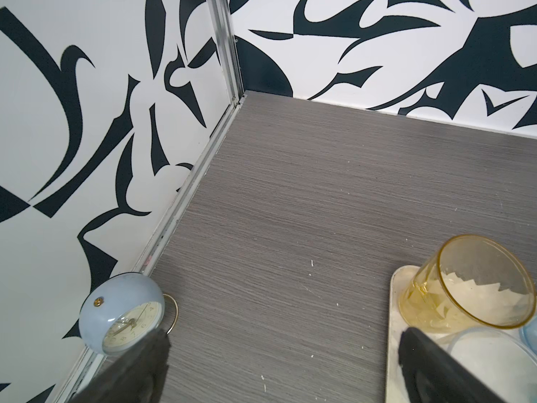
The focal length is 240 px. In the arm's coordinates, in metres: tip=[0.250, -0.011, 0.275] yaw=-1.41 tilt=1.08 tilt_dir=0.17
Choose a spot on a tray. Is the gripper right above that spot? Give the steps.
Tray: pixel (391, 335)
Spot straight below the gripper: (281, 373)
Offset right in the image ~ 0.147 m
Offset up in the image ~ 0.039 m
Image right, in the arm's axes = (cos(yaw), sin(yaw)) = (cos(-1.41), sin(-1.41)) = (0.160, -0.987)
Image up, in the arm's axes = (-sin(yaw), cos(yaw)) = (0.987, 0.160)
Move = offset right * image right + offset up * image up = 0.147 * (0.160, -0.987) + 0.039 * (0.987, 0.160) = (0.062, -0.139) m
New position = tip + move = (0.250, -0.011) + (0.062, -0.139) = (0.312, -0.150) m
Distance to move = sqrt(0.062**2 + (-0.139)**2) = 0.152 m
Lined up (within 0.02 m)? 0.152 >= 0.02, so no
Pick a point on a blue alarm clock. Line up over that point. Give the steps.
Blue alarm clock: pixel (122, 320)
Spot straight below the gripper: (281, 373)
Offset right in the image ~ -0.180 m
Offset up in the image ~ 0.045 m
Image right, in the arm's axes = (cos(yaw), sin(yaw)) = (cos(-1.41), sin(-1.41)) = (0.160, -0.987)
Image up, in the arm's axes = (-sin(yaw), cos(yaw)) = (0.987, 0.160)
Move = offset right * image right + offset up * image up = -0.180 * (0.160, -0.987) + 0.045 * (0.987, 0.160) = (0.016, 0.185) m
New position = tip + move = (0.250, -0.011) + (0.016, 0.185) = (0.266, 0.174) m
Distance to move = sqrt(0.016**2 + 0.185**2) = 0.186 m
Lined up before moving (within 0.02 m)? 0.186 >= 0.02, so no
